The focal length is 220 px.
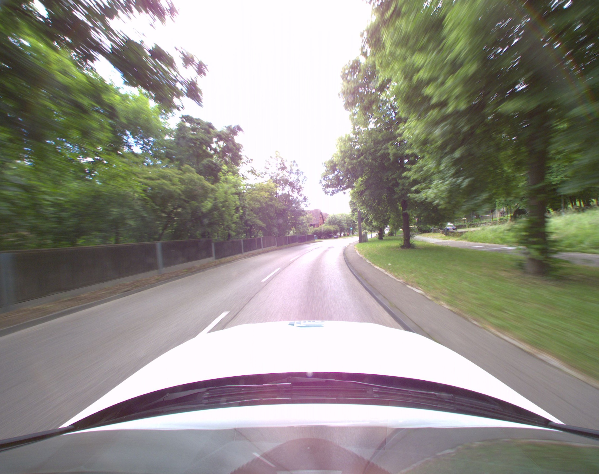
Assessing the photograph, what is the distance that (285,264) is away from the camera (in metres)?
11.8

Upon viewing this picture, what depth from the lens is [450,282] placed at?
5.33 metres

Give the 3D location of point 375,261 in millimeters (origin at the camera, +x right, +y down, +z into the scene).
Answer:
(3355, 1189, 10529)

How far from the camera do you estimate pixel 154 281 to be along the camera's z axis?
721 cm

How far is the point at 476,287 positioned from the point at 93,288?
30.0 ft

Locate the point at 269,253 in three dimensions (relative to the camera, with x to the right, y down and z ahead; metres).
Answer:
(-2.89, 1.49, 18.69)

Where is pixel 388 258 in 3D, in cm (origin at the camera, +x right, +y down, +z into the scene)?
(396, 104, 1045)

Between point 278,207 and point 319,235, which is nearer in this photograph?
point 278,207

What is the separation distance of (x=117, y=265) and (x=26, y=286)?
199 centimetres

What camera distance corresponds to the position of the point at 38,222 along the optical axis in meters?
6.85

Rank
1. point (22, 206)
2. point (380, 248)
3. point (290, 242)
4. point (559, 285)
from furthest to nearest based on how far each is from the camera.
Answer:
point (290, 242) > point (380, 248) > point (22, 206) > point (559, 285)

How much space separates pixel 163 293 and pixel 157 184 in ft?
16.7

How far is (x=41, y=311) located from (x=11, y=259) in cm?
107

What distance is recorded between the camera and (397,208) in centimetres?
1843

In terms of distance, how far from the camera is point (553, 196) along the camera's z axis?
5.28 metres

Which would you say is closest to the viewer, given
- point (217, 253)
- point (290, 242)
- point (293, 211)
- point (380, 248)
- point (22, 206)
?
point (22, 206)

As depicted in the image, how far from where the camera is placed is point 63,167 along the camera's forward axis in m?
6.07

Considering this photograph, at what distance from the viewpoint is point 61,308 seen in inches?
181

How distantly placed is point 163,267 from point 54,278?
3486 millimetres

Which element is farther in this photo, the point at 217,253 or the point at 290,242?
the point at 290,242

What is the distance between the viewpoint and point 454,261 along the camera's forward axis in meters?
8.21

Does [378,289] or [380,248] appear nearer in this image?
[378,289]

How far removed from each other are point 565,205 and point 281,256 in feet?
45.3
